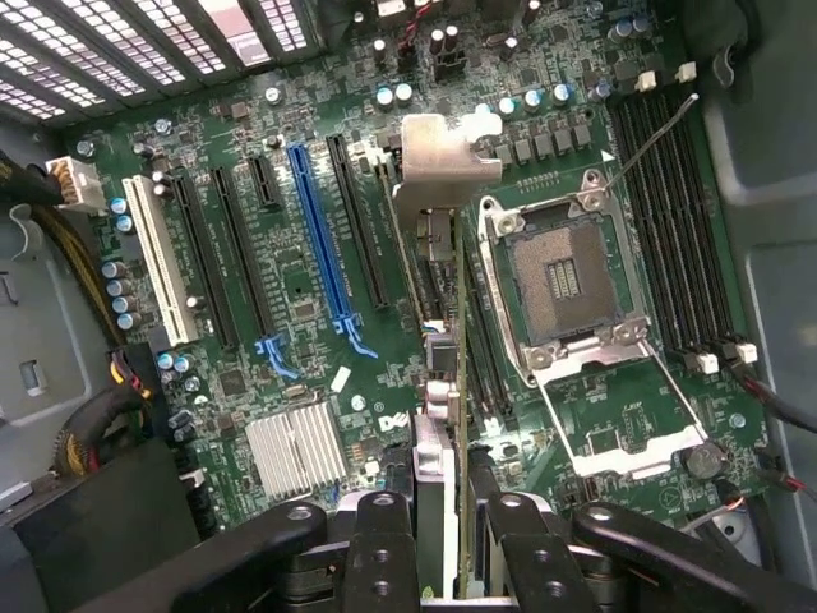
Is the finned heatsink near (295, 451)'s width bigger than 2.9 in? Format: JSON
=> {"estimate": false}
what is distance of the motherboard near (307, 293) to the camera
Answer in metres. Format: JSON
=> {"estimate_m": 0.263}
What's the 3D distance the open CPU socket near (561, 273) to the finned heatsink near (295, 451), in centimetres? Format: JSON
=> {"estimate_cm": 16.6}
